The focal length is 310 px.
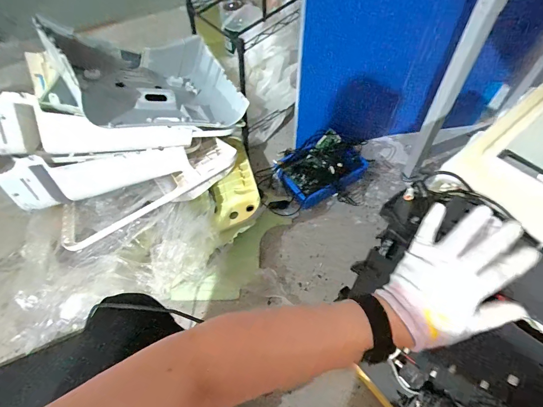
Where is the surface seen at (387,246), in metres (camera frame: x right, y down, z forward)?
(0.171, 0.063, 0.457)

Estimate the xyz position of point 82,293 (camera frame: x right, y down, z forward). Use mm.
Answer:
(-466, 221, 765)

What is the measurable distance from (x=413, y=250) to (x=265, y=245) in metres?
0.72

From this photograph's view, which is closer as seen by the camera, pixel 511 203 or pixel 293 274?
pixel 511 203

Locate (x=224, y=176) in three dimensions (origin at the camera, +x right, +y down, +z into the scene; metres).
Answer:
(-0.160, -0.092, 1.057)

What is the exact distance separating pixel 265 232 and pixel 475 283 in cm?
78.3

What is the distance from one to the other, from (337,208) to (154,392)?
3.179ft

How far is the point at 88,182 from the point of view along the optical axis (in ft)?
3.30

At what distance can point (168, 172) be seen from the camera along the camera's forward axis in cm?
101.8

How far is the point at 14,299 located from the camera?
0.90 metres

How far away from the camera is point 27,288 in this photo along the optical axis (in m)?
0.87

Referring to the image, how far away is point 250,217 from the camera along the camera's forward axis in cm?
97.5

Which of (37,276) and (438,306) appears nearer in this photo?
(438,306)

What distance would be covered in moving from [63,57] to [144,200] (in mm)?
433

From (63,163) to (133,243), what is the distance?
314 mm

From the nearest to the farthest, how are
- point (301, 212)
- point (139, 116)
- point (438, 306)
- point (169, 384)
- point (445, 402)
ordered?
point (169, 384), point (438, 306), point (445, 402), point (139, 116), point (301, 212)

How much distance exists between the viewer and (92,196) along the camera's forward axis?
41.19 inches

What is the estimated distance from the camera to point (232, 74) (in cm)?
114.1

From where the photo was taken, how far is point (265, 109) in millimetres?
1126

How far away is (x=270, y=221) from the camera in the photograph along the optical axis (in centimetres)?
108.1

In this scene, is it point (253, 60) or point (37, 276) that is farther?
point (253, 60)

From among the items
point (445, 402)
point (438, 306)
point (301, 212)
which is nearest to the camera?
point (438, 306)

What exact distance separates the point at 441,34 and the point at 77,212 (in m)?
1.32
